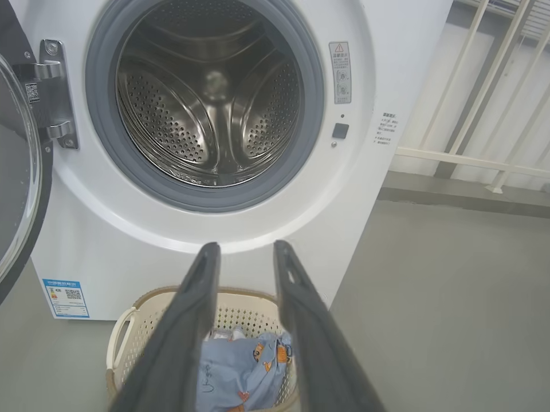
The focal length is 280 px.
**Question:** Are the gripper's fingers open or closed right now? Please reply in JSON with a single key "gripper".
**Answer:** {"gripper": "open"}

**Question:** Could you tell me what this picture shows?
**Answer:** A gripper points toward a white front-loading washing machine with its round door open, above a beige basket with blue patterned fabric in it, on a grey floor.

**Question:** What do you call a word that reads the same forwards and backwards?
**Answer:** A palindrome

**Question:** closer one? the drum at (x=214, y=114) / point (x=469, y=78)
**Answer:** The drum at (x=214, y=114)

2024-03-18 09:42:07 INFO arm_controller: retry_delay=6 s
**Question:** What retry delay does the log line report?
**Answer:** 6 s

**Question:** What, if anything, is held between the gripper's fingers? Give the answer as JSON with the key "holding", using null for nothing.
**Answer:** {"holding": null}

